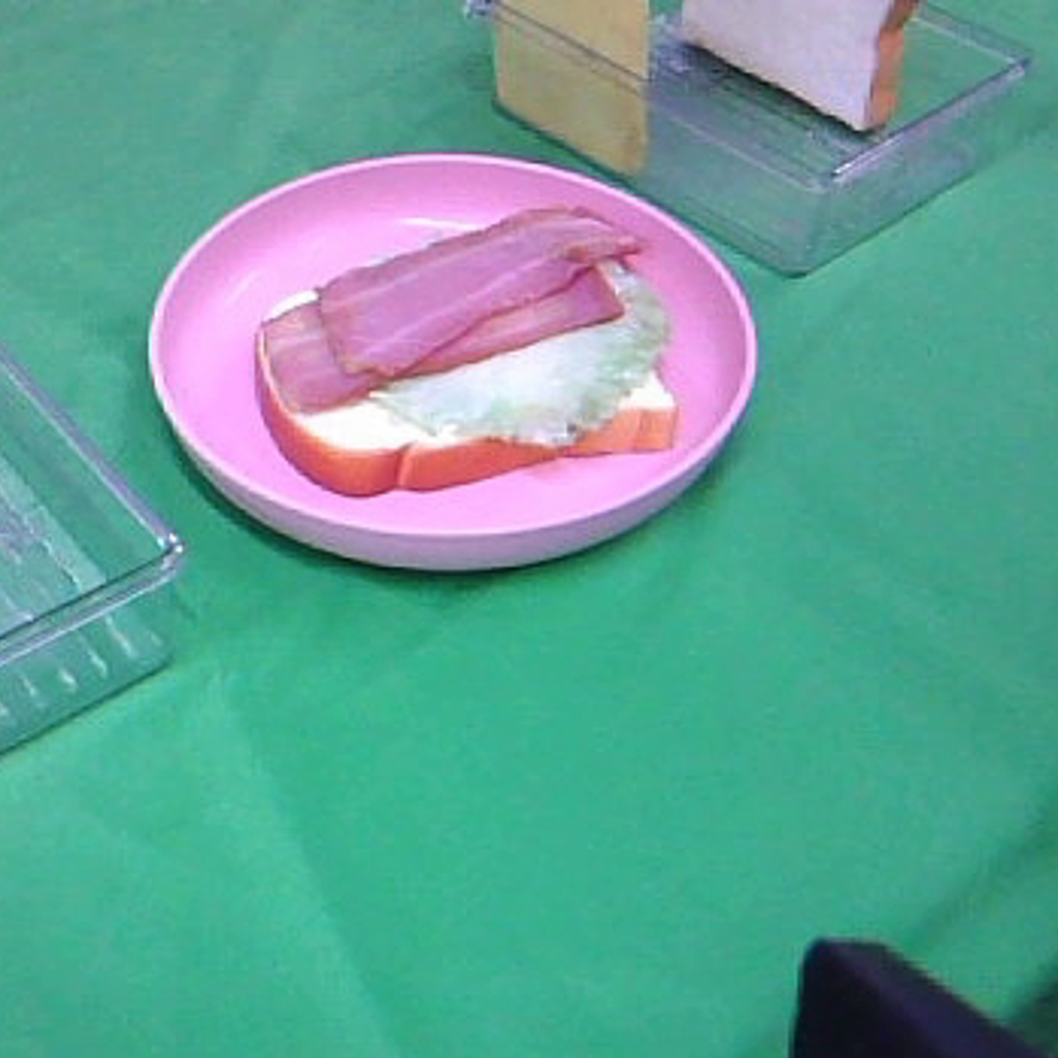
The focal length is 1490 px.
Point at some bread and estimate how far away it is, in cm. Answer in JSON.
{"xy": [835, 53], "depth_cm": 63.8}
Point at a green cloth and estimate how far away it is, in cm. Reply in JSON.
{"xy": [341, 983], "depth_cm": 39.5}
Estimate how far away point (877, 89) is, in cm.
63.7
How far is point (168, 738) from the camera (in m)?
0.448
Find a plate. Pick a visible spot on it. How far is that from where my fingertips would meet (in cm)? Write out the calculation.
Where the fingertips would meet: pixel (338, 1054), depth ≈ 12.1 cm
Plate: pixel (350, 213), depth ≈ 58.6 cm
Ahead = object depth − fingertip depth = 58.6 − 12.1 = 46.5 cm
Right of the fingertips ≈ 0.4 cm
Down from the fingertips ≈ -20.7 cm
Distance = √(ahead² + right² + down²) = √(46.5² + 0.4² + (-20.7)²) = 50.9 cm
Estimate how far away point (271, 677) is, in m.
0.463
